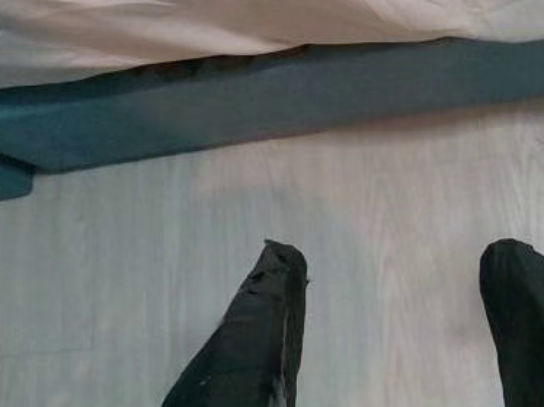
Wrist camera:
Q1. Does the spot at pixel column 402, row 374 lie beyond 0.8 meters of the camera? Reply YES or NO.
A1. NO.

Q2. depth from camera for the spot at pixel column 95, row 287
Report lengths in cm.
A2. Somewhere near 77.2 centimeters.

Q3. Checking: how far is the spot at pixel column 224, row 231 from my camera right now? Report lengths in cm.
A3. Estimated at 74.0 centimeters.

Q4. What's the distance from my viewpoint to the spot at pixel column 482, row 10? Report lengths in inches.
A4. The depth is 16.6 inches.

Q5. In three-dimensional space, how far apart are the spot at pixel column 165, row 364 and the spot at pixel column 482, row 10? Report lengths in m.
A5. My estimate is 0.531 meters.

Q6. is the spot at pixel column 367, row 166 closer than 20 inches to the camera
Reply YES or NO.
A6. NO.

